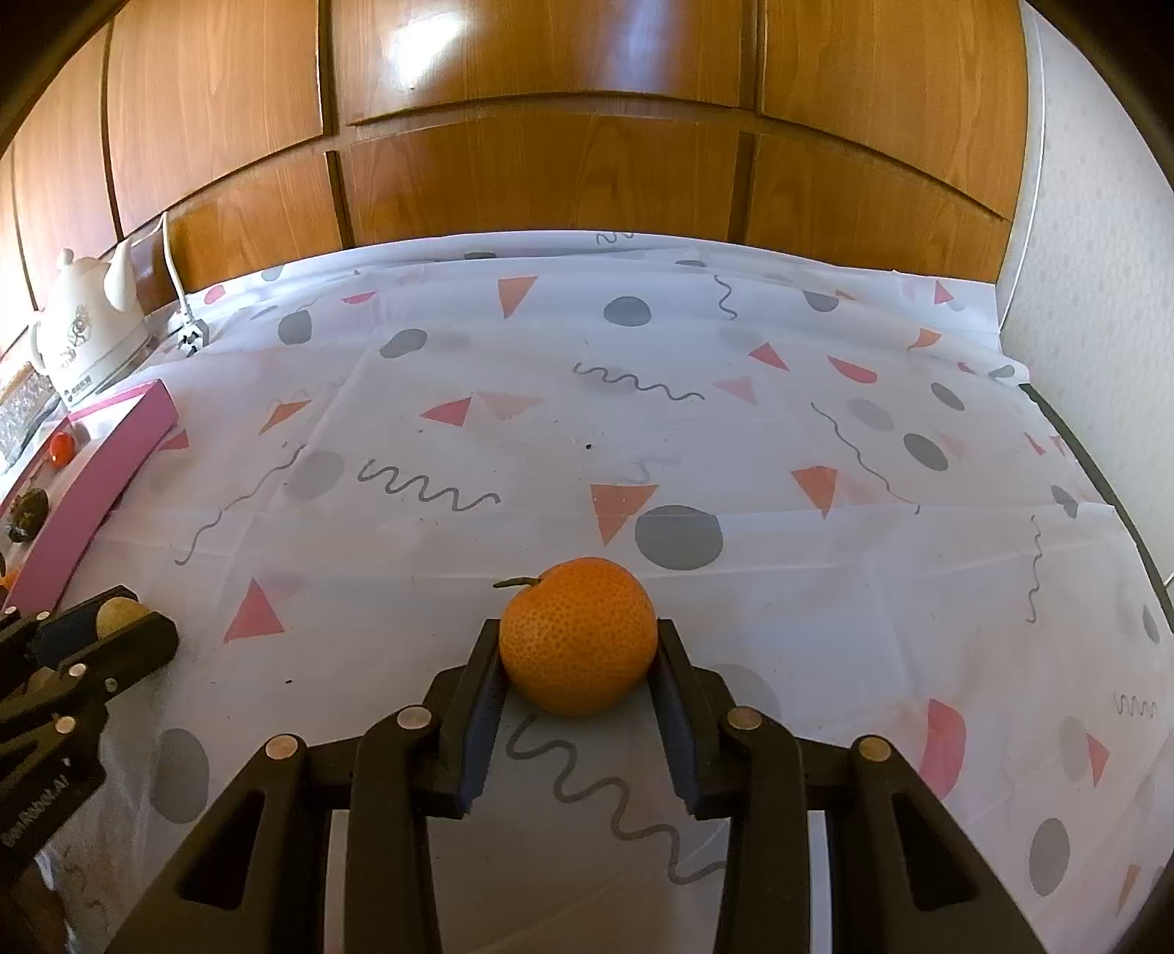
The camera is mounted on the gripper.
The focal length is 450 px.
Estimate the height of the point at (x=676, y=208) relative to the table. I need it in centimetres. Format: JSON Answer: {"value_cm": 5.7}
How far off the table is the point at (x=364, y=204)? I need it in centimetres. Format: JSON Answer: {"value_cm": 7.9}
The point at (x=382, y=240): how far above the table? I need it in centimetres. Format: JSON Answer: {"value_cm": 3.6}
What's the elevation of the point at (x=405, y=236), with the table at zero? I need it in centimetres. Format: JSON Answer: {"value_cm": 3.6}
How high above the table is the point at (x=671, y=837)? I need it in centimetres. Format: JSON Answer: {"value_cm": 0.0}
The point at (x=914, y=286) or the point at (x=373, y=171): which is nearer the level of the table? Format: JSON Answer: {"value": "point at (x=914, y=286)"}
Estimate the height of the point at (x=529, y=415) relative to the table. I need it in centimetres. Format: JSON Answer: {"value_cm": 0.0}
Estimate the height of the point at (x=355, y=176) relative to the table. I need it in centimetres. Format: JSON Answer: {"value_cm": 11.1}
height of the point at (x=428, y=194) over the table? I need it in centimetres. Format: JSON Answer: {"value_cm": 7.6}
